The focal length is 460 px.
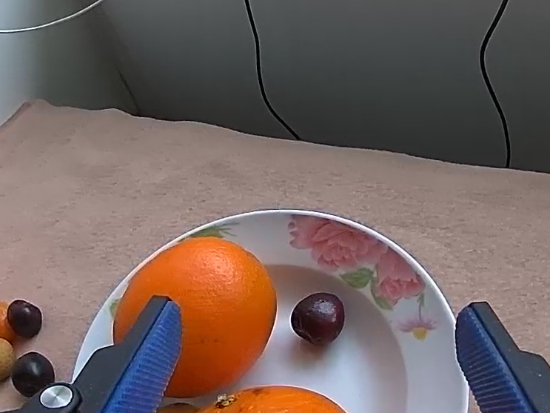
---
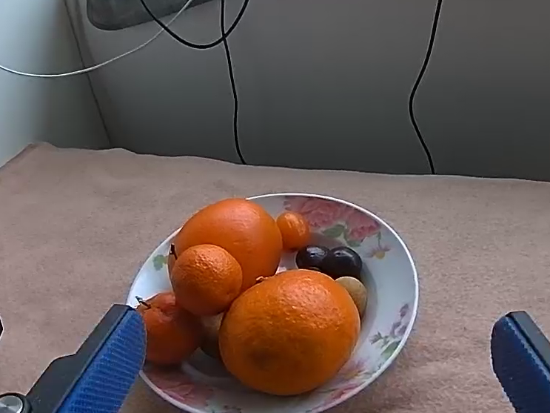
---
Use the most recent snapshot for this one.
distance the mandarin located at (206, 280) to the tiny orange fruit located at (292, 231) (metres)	0.098
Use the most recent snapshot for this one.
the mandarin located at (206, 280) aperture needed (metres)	0.036
